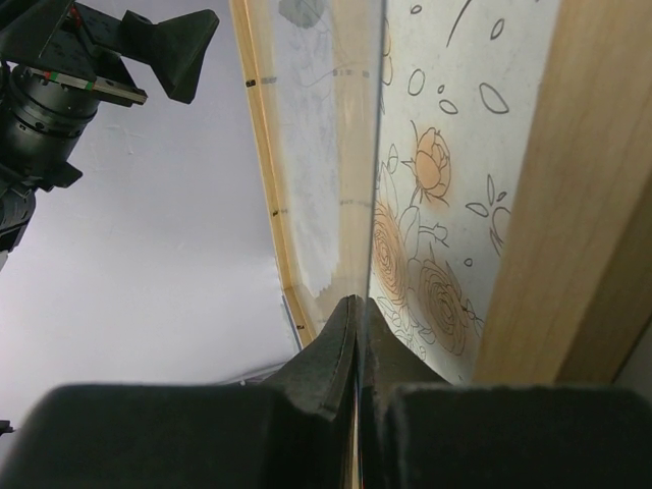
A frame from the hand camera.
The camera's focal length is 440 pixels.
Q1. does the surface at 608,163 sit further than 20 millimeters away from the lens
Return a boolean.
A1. True

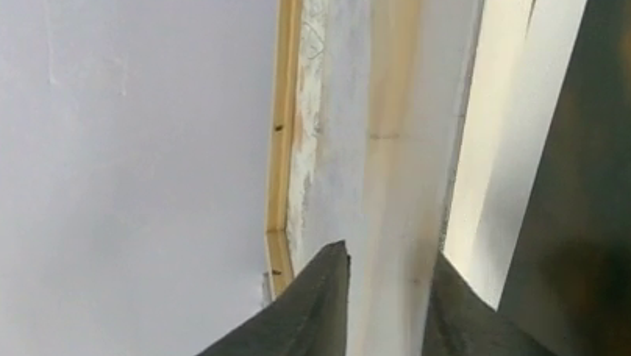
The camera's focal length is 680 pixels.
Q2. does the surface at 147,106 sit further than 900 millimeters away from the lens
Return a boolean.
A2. False

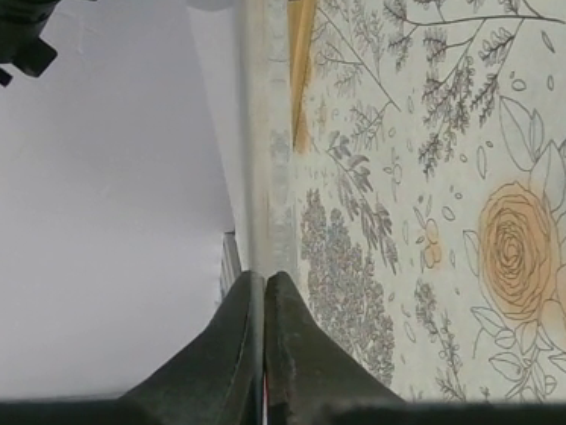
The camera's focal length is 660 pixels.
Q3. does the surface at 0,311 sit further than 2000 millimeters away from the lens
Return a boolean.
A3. False

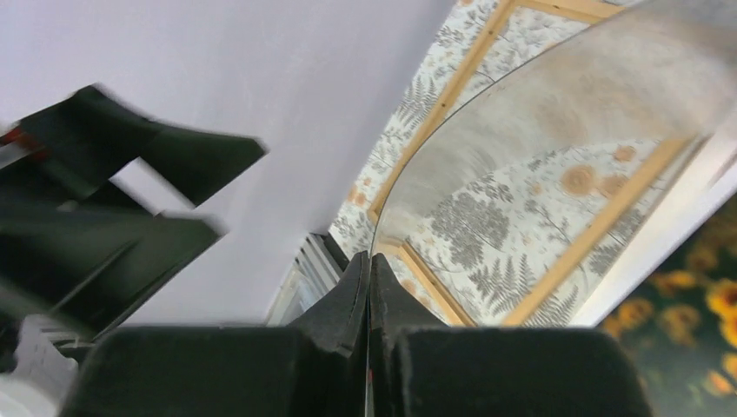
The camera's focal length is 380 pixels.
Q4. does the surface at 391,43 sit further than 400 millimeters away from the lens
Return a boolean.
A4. True

